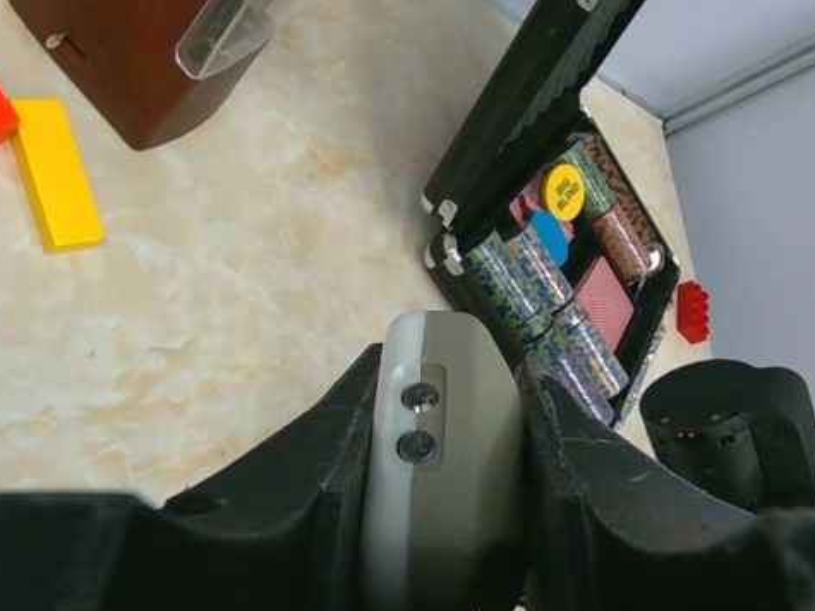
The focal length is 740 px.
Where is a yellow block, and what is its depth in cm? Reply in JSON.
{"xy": [48, 160], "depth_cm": 35.5}
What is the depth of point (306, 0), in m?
0.546
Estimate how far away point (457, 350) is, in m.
0.108
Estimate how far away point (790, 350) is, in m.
0.858
